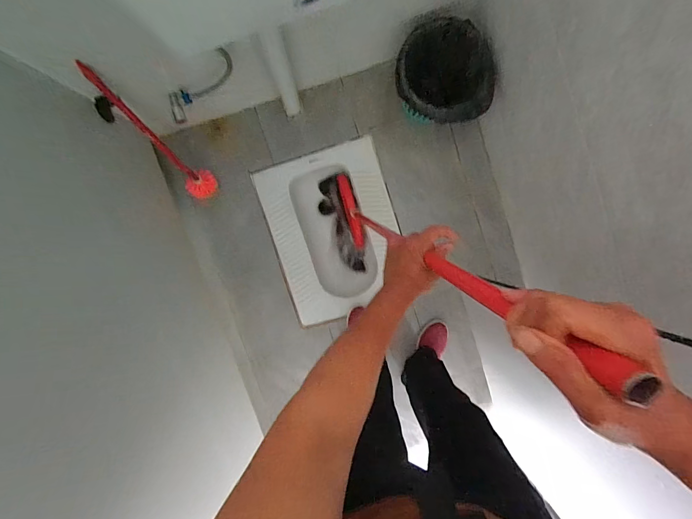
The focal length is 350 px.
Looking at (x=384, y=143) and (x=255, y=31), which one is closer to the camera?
(x=255, y=31)

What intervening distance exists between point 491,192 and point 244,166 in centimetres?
88.4

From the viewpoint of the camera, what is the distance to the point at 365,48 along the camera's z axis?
1.075 meters

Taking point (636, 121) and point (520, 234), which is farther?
point (520, 234)

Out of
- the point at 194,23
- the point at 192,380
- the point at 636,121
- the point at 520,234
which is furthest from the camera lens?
the point at 520,234

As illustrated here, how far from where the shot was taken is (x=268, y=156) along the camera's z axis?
1.236m

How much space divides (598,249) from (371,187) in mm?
697

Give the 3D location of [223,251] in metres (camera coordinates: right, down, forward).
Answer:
(-0.442, -0.030, 1.248)

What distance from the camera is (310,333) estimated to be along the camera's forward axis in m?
1.300

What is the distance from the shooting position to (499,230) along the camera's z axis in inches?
49.62

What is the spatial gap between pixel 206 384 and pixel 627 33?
4.240 ft

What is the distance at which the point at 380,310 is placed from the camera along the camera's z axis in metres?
0.438

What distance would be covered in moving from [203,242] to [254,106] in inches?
19.29

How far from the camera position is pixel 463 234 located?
4.140 feet

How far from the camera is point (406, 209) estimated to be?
1253 mm

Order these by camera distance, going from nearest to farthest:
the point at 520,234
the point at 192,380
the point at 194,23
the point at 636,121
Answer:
the point at 636,121 → the point at 194,23 → the point at 192,380 → the point at 520,234

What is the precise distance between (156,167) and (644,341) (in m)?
1.206

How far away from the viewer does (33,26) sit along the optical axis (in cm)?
67.0

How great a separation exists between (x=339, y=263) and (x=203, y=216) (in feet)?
1.772

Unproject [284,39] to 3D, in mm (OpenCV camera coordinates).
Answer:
(-187, -669, 1057)

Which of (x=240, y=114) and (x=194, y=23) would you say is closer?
(x=194, y=23)

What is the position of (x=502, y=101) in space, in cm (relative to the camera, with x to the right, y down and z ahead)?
(45.2, -45.6, 100.3)

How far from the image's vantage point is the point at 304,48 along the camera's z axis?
3.554ft
